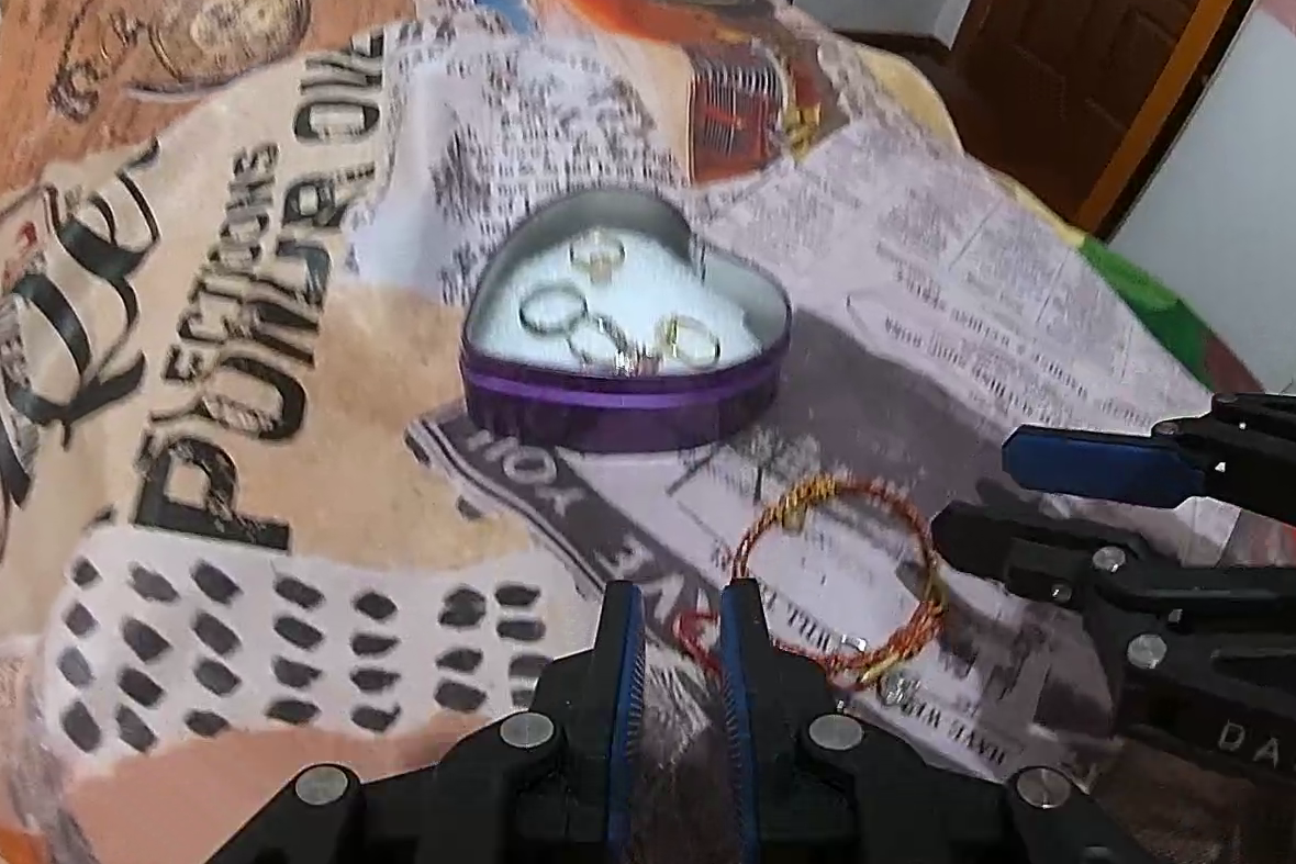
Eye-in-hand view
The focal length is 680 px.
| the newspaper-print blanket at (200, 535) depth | 12 cm |
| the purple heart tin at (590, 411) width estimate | 10 cm |
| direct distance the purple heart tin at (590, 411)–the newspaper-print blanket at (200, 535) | 11 cm |
